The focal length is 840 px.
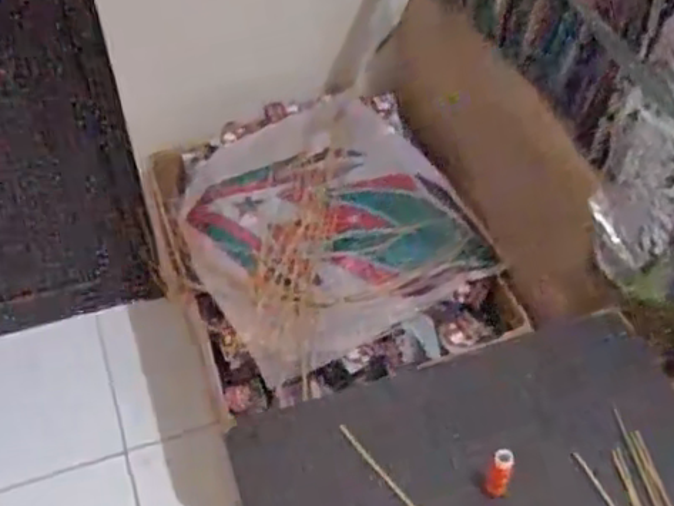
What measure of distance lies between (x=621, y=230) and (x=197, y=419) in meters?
0.894

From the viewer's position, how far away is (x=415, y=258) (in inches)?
47.33

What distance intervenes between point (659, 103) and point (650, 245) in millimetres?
155

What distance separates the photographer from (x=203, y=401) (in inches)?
60.79

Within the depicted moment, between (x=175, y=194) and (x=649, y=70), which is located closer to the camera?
(x=649, y=70)

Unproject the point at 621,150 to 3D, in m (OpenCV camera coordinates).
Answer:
(0.297, -0.107, 0.884)

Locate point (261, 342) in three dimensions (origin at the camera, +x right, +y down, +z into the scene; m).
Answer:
(-0.104, 0.123, 1.149)

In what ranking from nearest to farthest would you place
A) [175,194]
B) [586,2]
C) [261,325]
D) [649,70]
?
[649,70] → [586,2] → [261,325] → [175,194]

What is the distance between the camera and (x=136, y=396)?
5.111 ft

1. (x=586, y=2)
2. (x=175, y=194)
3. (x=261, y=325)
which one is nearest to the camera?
(x=586, y=2)

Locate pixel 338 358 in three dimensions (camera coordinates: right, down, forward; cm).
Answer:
(0.1, 14.5, 115.3)

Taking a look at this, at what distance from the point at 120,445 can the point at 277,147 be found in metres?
0.629

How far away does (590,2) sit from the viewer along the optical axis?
923mm

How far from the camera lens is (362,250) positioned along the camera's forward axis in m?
1.210

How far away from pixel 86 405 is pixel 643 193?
110.9cm

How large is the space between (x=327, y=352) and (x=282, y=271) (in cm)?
13.2

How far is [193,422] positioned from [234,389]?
0.414 metres

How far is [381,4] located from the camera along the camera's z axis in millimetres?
1164

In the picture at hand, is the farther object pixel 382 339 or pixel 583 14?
pixel 382 339

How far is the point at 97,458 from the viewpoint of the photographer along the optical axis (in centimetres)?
153.3

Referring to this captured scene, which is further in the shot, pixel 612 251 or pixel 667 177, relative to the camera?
pixel 612 251

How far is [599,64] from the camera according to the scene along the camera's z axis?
37.01 inches

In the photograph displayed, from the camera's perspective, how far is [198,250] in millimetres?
1223
